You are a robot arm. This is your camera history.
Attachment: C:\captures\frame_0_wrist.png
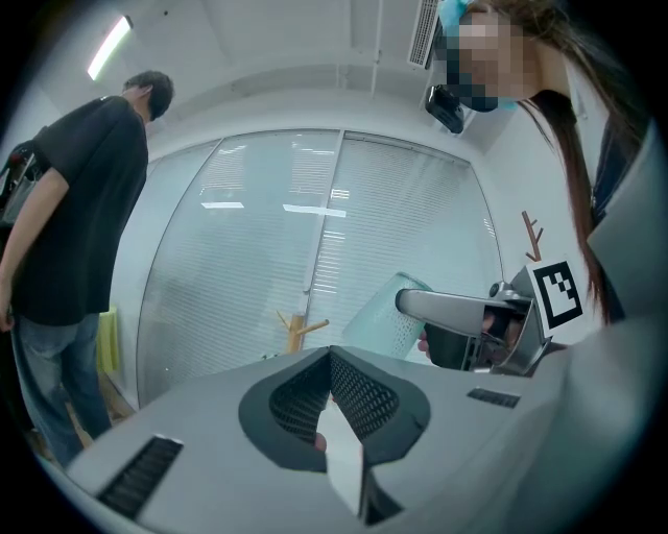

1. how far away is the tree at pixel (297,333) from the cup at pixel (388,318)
Around 6.0 inches.
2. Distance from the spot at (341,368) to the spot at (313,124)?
Best guess: 59.4 inches.
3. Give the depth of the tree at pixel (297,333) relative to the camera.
Maybe 9.4 inches.
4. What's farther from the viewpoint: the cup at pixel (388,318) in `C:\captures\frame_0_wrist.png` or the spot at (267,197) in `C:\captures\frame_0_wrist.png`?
Looks like the spot at (267,197) in `C:\captures\frame_0_wrist.png`.
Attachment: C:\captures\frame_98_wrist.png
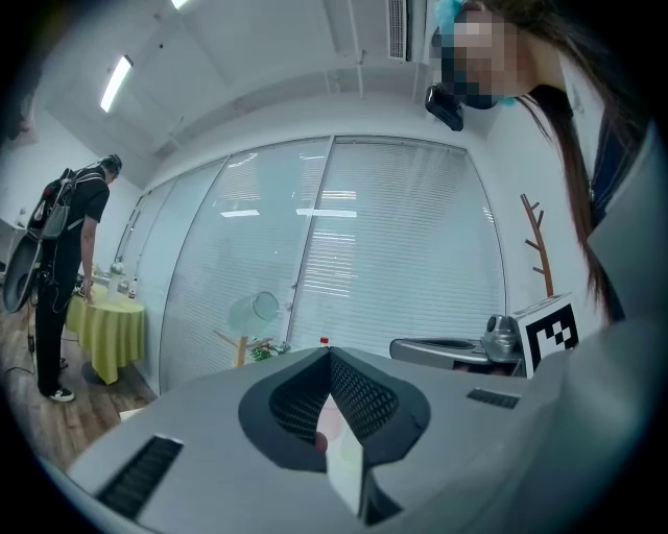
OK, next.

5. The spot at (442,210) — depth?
The depth is 30.0 inches.
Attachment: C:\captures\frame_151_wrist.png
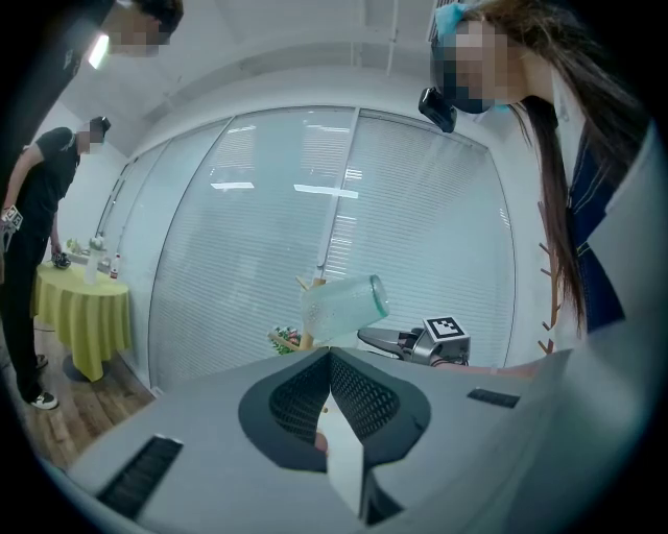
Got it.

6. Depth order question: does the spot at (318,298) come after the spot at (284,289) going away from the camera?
no
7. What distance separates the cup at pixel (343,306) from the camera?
Estimated at 7.0 inches.
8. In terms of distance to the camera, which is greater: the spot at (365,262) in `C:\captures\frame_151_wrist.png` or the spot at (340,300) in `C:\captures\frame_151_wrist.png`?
That would be the spot at (365,262) in `C:\captures\frame_151_wrist.png`.
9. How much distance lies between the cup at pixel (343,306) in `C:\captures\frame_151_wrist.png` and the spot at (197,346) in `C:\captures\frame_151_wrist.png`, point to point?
Approximately 36.9 inches.
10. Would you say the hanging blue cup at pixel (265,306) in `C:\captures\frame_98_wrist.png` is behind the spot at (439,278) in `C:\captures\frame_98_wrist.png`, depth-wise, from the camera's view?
no
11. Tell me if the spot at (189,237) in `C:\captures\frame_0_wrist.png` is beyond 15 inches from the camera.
yes
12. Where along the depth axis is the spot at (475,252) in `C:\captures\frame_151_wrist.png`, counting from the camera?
25.7 inches from the camera.
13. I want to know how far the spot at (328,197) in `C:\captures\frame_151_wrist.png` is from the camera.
It's about 28.7 inches away.
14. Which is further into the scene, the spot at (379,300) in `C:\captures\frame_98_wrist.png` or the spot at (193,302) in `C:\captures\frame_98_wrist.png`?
That's the spot at (193,302) in `C:\captures\frame_98_wrist.png`.
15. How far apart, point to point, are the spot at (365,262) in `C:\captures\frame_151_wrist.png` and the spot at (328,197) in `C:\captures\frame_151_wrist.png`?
It's about 14.2 inches.
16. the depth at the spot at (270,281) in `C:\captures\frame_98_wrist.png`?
That's 30.8 inches.
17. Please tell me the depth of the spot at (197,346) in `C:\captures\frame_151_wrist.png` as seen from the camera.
About 24.6 inches.
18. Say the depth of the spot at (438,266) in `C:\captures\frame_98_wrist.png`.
About 26.9 inches from the camera.
